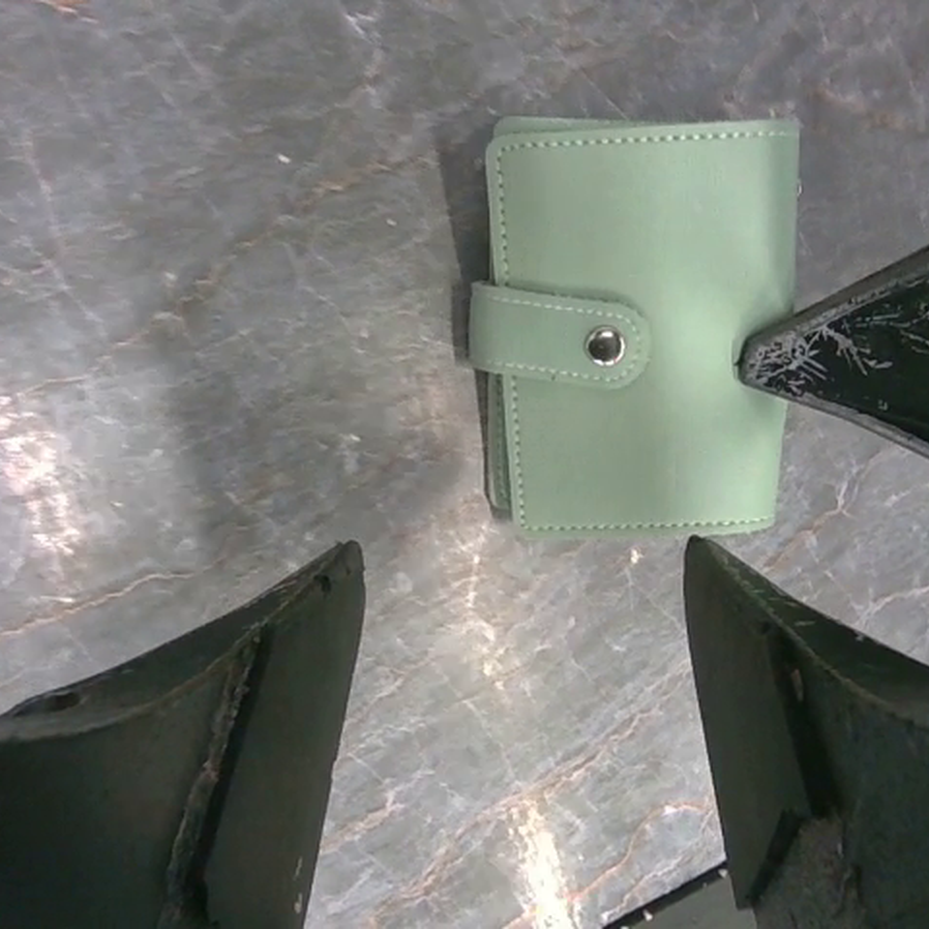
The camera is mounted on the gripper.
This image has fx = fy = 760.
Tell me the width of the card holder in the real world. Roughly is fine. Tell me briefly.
Something like 73 mm.
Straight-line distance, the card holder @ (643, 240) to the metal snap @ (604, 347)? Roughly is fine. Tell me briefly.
About 27 mm apart.
